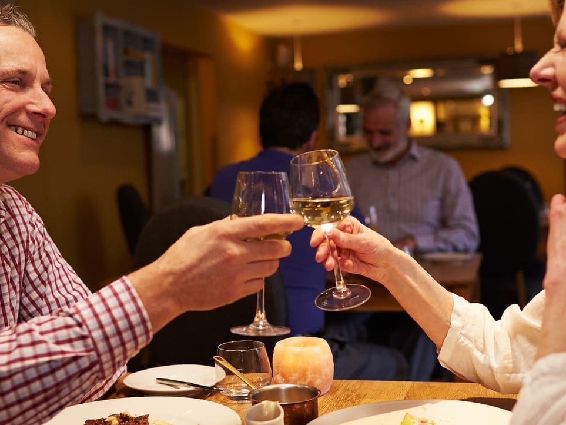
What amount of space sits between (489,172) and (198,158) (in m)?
3.78

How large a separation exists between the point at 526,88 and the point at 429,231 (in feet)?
17.3

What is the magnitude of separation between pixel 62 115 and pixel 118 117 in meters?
0.53

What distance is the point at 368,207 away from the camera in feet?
15.0

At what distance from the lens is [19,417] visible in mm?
1034

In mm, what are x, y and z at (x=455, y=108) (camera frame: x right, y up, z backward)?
(2040, 1228, -9046)

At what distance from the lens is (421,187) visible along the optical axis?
457cm

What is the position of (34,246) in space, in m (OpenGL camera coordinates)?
(-0.54, -0.07, -1.64)

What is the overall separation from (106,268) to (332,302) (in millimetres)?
4595

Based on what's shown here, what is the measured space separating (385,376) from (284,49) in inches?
271

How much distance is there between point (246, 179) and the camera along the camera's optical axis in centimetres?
114

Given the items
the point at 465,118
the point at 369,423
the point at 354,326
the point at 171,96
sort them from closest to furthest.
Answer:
the point at 369,423
the point at 354,326
the point at 171,96
the point at 465,118

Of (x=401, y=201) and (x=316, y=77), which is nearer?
(x=401, y=201)

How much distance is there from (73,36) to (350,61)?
4695 millimetres

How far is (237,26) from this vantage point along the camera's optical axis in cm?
854

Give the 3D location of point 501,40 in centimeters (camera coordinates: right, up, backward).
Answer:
(257, 202, -902)

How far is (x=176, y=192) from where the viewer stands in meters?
7.12

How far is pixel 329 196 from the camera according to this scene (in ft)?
4.28

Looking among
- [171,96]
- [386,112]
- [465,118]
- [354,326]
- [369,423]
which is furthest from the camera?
[465,118]

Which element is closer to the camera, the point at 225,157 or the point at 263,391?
the point at 263,391

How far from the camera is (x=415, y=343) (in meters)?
3.38

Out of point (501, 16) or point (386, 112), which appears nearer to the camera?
point (386, 112)

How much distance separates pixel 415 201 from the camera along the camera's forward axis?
4575mm
